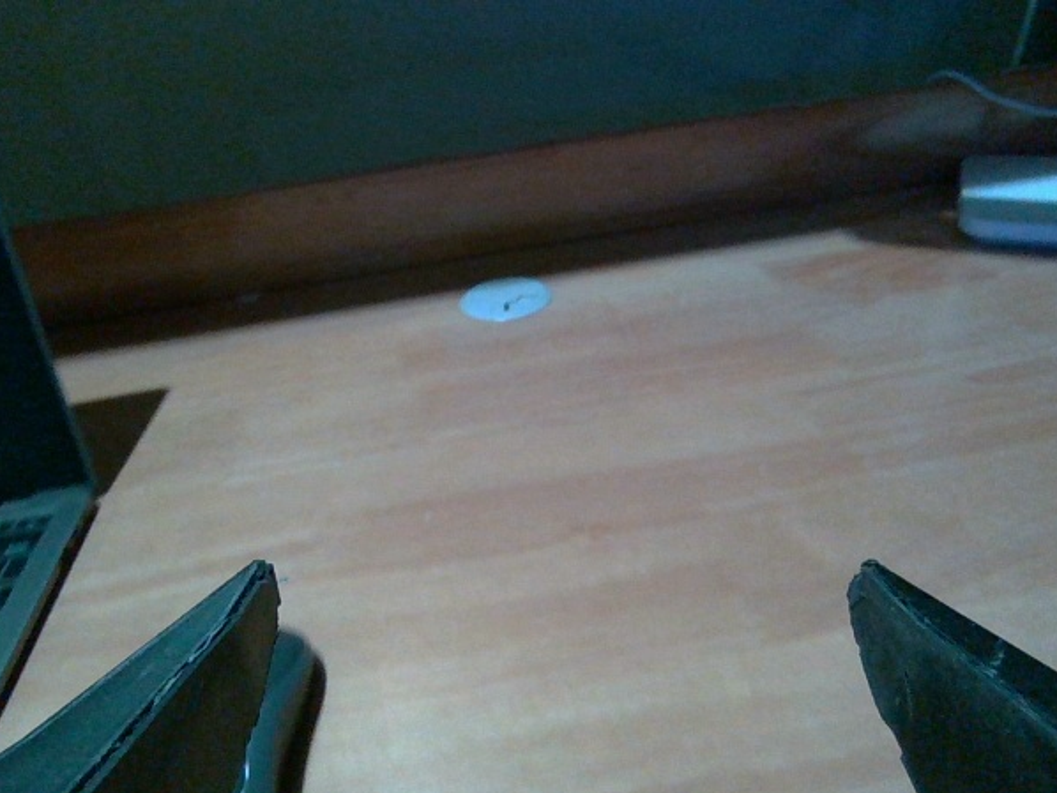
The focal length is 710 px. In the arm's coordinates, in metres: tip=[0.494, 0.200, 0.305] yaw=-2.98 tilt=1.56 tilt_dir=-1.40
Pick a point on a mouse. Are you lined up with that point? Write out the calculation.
Mouse: at (292, 707)
Going straight down, the gripper lands: below the picture
Gap right in the picture ≈ -0.098 m
Gap up in the picture ≈ 0.078 m
Picture right, in the arm's axes = (cos(yaw), sin(yaw)) = (cos(-2.98), sin(-2.98)) = (-0.987, -0.161)
Picture up, in the arm's axes = (-sin(yaw), cos(yaw)) = (0.161, -0.987)
Move = gap right · picture right + gap up · picture up = -0.098 · (-0.987, -0.161) + 0.078 · (0.161, -0.987) = (0.109, -0.061) m
New position = tip + move = (0.494, 0.200) + (0.109, -0.061) = (0.603, 0.139) m
Length of the move = √(0.109² + (-0.061)²) = 0.125 m
Lined up (within 0.02 m)? 0.125 ≥ 0.02, so no
